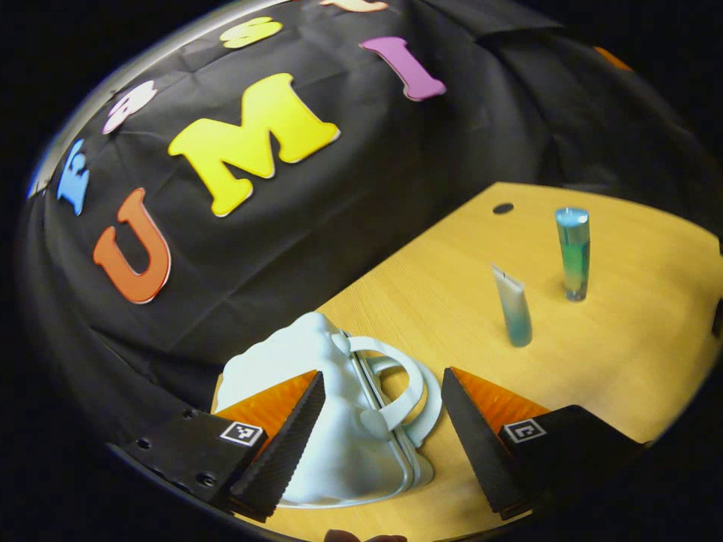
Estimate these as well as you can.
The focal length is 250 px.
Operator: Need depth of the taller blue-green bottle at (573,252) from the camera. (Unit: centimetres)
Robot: 19.1 centimetres.
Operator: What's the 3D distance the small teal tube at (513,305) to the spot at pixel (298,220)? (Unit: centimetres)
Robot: 49.0 centimetres.
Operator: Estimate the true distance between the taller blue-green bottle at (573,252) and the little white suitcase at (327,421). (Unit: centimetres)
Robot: 31.1 centimetres.
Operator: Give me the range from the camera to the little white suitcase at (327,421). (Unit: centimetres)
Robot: 15.4 centimetres.
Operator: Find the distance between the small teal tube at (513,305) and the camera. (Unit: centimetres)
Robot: 19.8 centimetres.
